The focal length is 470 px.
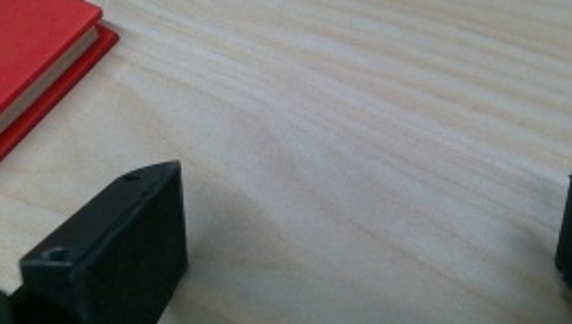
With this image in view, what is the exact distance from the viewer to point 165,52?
5.21 inches

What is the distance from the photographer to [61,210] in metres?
0.112

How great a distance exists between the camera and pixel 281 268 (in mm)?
101

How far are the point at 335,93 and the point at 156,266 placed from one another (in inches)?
2.56

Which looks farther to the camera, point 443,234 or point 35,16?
point 35,16

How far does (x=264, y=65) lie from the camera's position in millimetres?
128

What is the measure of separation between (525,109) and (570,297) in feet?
0.155

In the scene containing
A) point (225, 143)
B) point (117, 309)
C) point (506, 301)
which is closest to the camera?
point (117, 309)

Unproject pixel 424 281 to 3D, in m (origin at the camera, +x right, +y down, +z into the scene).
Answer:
(0.029, 0.025, 0.097)

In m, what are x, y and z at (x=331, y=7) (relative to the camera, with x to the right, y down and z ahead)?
(0.013, -0.045, 0.136)

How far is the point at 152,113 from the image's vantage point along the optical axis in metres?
0.123

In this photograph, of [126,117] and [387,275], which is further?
[126,117]

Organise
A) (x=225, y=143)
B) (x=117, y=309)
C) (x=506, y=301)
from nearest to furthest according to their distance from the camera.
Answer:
(x=117, y=309) → (x=506, y=301) → (x=225, y=143)

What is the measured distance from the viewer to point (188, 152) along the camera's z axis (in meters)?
0.117

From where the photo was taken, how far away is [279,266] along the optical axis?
0.333 ft

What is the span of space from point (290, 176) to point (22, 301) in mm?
62

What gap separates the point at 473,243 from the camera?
10.0 centimetres

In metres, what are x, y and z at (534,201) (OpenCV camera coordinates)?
(0.057, 0.009, 0.104)

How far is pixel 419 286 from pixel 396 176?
0.026m

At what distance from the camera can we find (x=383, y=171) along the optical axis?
11.0 centimetres

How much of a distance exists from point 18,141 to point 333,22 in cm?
8.7

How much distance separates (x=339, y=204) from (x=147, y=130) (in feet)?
0.169

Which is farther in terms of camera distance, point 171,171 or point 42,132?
point 42,132
